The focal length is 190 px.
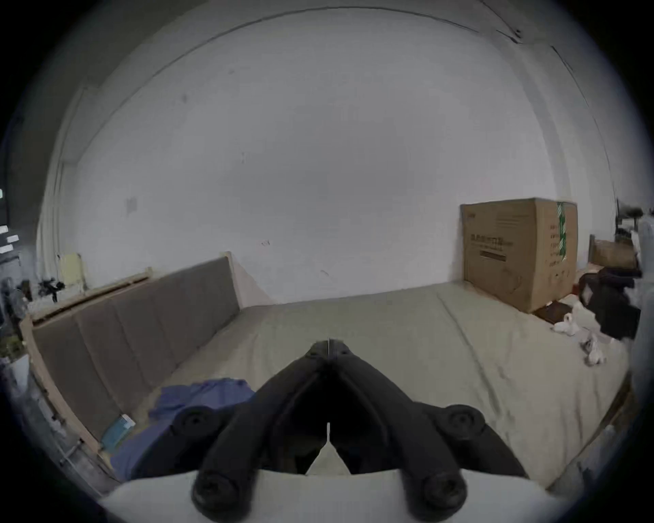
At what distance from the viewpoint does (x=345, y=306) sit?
3.294 feet

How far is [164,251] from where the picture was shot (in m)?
1.185

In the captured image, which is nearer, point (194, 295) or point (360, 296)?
point (194, 295)

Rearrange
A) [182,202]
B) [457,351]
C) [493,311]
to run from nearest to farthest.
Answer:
[457,351] < [493,311] < [182,202]

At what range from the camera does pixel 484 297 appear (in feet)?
2.553

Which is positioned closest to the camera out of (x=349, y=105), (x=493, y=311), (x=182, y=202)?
(x=493, y=311)

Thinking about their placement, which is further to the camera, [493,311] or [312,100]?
[312,100]

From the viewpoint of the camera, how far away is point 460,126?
89.1 cm

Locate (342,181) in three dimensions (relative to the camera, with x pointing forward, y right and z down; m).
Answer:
(1.046, 0.087, -0.464)

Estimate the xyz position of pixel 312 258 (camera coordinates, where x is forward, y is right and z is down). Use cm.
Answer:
(113.9, -8.9, -2.2)

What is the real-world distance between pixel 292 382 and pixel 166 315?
79.5 cm

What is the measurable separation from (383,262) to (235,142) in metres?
1.226

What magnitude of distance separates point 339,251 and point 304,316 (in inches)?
16.68

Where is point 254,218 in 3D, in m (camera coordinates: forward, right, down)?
(1.113, -0.446, -0.267)

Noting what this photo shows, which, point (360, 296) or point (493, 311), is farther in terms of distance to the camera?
point (360, 296)

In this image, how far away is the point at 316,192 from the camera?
1.067 meters

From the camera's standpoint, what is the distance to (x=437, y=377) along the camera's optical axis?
0.411 meters

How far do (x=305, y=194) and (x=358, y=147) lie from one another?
41.9 centimetres

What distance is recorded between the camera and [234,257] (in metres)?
1.163

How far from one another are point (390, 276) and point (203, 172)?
1.417m

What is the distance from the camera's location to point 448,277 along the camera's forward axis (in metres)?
1.109

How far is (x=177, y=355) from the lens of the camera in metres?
0.562

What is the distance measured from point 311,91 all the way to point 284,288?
1304mm
